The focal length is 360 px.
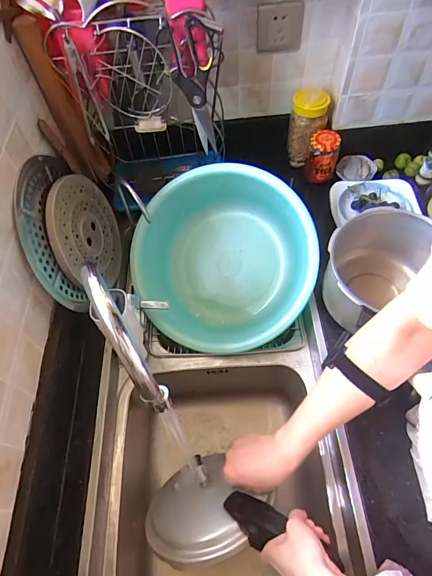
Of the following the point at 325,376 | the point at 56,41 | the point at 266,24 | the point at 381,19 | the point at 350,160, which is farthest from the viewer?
the point at 350,160

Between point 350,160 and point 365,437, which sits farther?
point 350,160

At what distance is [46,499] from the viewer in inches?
21.64

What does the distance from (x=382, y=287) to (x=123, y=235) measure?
0.585 metres

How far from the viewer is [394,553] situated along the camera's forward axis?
1.678 feet

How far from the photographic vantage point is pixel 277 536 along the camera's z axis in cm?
46.9

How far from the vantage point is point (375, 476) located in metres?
0.559

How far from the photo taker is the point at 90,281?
40.5cm

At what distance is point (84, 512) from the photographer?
57.2 centimetres

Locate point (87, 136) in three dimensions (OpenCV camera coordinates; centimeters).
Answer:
(-25.0, -29.5, 69.7)

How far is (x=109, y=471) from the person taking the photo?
0.619 metres

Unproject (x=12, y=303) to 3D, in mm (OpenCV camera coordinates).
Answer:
(-288, 22, 508)

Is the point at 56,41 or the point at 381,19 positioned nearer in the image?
the point at 56,41

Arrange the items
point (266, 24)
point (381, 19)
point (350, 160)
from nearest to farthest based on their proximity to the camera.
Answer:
point (381, 19), point (266, 24), point (350, 160)

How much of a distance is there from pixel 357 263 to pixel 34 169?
2.061 ft

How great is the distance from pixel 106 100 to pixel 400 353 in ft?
2.054

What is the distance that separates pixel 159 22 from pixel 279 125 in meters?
0.427

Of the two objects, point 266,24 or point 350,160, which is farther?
point 350,160

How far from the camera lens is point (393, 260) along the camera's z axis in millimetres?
710

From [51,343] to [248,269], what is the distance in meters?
0.448

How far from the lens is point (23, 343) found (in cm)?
53.3

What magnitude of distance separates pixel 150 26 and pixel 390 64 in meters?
0.484

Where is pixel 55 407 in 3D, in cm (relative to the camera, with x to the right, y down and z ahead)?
(-27.2, 20.2, 60.7)
